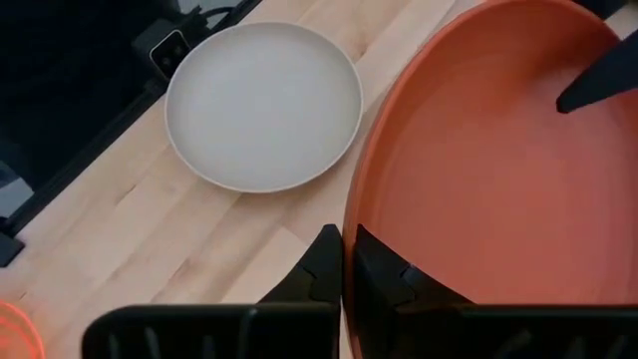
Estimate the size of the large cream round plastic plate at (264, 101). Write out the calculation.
Physical size ≈ 19.1 cm
Opposite edges: (165, 107), (361, 107)
Size in pixels = 361 - 165 = 196 px
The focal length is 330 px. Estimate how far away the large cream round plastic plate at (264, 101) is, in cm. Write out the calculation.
Distance = focal length * physical size / size in pixels = 330 * 19.1 / 196 = 32.2 cm
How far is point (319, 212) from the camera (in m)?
0.311
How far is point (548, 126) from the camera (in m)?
0.155
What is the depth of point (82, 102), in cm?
35.9
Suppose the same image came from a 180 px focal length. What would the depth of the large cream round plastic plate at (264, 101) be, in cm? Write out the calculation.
Distance = focal length * physical size / size in pixels = 180 * 19.1 / 196 = 17.5 cm
